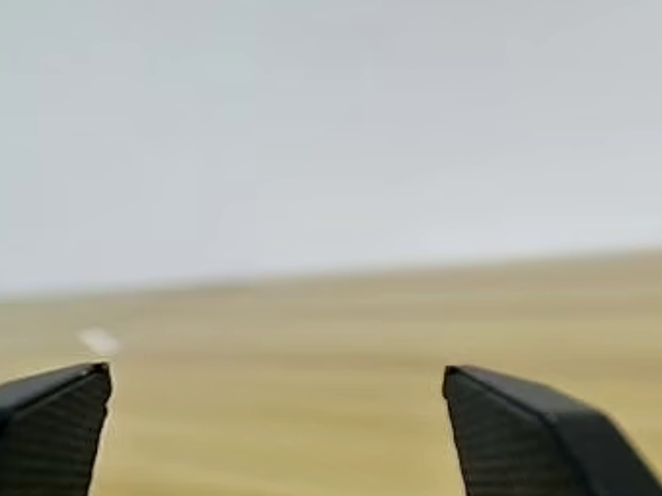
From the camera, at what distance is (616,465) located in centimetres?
6.5

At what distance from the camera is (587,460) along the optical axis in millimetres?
65

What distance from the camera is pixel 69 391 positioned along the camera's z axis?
8.2 cm

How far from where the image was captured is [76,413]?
8.4cm

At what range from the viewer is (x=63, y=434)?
0.079m
